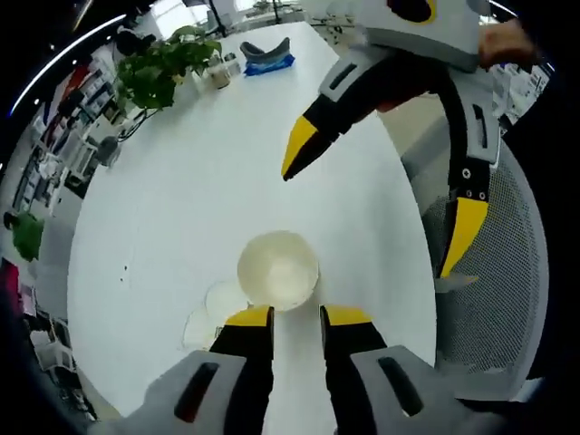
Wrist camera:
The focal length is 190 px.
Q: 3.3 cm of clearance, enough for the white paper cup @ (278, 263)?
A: no
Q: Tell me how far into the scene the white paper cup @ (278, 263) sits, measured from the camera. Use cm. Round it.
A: 18 cm
